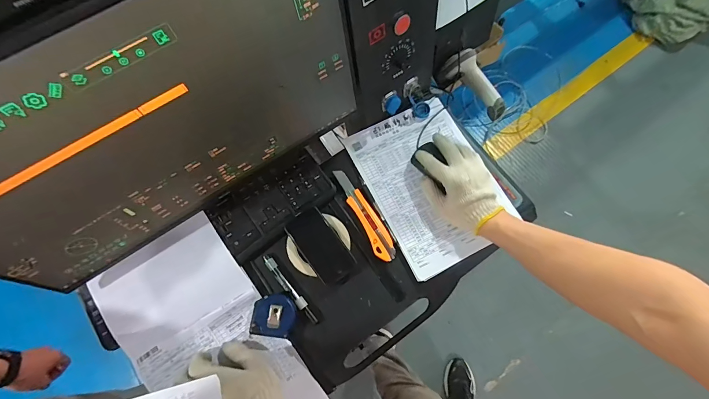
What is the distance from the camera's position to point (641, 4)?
1.819m

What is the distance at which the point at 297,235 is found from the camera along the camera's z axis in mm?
587

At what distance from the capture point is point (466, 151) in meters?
0.598

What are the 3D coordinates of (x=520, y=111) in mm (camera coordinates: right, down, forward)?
(834, -444, 1736)

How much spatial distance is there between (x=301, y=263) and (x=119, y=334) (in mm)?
299

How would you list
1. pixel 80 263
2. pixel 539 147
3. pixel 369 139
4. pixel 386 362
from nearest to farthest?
pixel 80 263, pixel 369 139, pixel 386 362, pixel 539 147

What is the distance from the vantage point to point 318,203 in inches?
23.63

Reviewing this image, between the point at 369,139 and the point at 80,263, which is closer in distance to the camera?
the point at 80,263

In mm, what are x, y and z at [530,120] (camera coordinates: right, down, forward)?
(873, -392, 1714)

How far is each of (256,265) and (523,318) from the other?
45.78 inches

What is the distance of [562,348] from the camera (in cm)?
125.1

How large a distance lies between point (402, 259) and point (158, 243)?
411mm

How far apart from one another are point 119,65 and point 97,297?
0.398m

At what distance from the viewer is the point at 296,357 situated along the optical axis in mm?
546

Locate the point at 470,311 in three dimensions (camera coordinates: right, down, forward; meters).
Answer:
(0.482, 0.465, 1.432)

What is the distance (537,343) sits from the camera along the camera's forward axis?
4.278ft

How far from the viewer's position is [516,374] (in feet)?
4.374

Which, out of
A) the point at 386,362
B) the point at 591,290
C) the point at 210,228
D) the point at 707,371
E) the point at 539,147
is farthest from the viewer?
the point at 539,147

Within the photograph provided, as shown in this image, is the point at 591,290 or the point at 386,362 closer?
the point at 591,290

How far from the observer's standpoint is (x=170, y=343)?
1.777 ft

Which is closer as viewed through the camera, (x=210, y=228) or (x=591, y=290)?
(x=591, y=290)

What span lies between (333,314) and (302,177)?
244 mm

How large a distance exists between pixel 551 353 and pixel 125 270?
1387 millimetres
